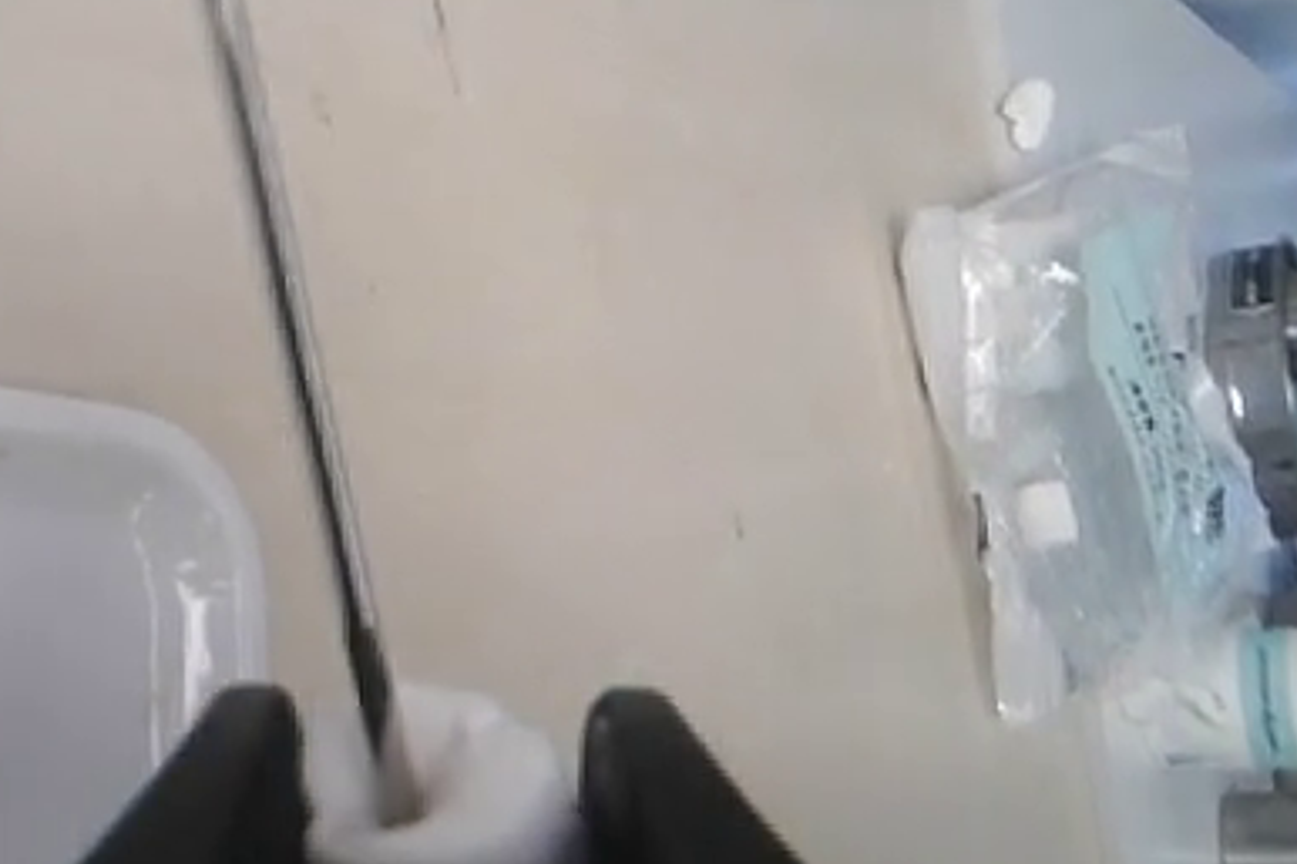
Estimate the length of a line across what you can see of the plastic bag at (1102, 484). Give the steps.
Real size ≈ 22.0 cm
Opposite edges: (1035, 181), (1145, 673)
Apparent size = sqrt((1145 - 1035)^2 + (673 - 181)^2) = 504 px
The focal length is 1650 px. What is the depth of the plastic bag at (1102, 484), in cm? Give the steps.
Distance from the camera = focal length * real size / apparent size = 1650 * 22.0 / 504 = 72.0 cm
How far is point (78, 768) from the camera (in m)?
0.262
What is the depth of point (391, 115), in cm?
37.1
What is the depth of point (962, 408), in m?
0.637
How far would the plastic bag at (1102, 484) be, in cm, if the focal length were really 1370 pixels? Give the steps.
Distance from the camera = focal length * real size / apparent size = 1370 * 22.0 / 504 = 59.8 cm
